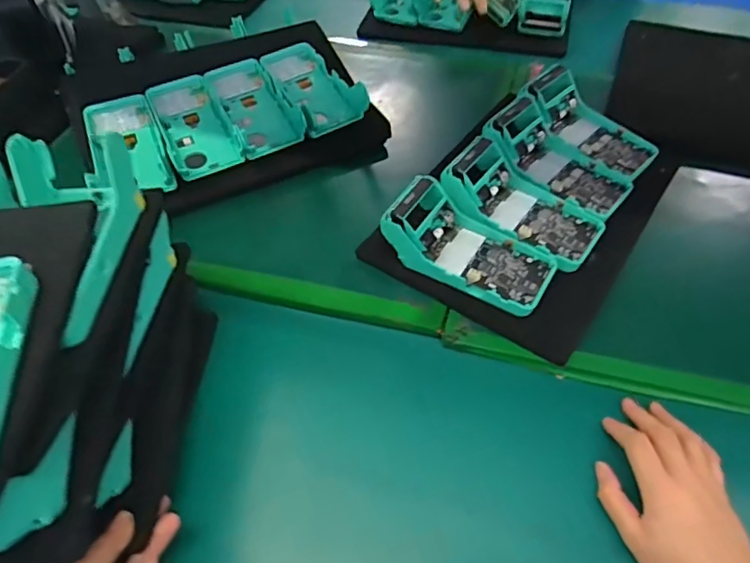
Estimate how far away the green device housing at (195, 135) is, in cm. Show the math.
Endpoints: (179, 79), (214, 173)
Real span: about 12.3 cm
Span in the image = sqrt((214 - 179)^2 + (173 - 79)^2) = 100 px
Focal length: about 500 px
Distance = focal length * real span / span in the image = 500 * 12.3 / 100 = 61.5 cm
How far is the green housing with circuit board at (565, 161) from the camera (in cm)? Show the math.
Endpoints: (497, 112), (613, 212)
Real span: about 17.3 cm
Span in the image = sqrt((613 - 497)^2 + (212 - 112)^2) = 153 px
Distance = focal length * real span / span in the image = 500 * 17.3 / 153 = 56.5 cm
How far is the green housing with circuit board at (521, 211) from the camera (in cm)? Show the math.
Endpoints: (453, 159), (587, 258)
Real span: about 17.6 cm
Span in the image = sqrt((587 - 453)^2 + (258 - 159)^2) = 167 px
Distance = focal length * real span / span in the image = 500 * 17.6 / 167 = 52.7 cm
